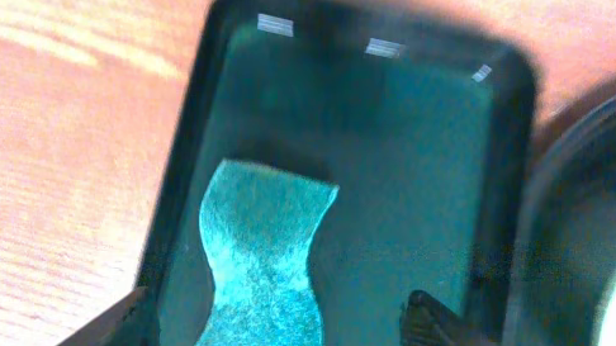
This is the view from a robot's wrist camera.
<question>For this image, determine the depth of point (218, 254). Report lengths in meters.</question>
<answer>0.219 meters.</answer>
<question>What is the true 3D distance from point (10, 53) to point (340, 306) in meters?</question>
<answer>0.257 meters.</answer>
<question>Give me the direct distance from point (330, 205) to point (314, 6). Report lengths in meters.</question>
<answer>0.118 meters.</answer>
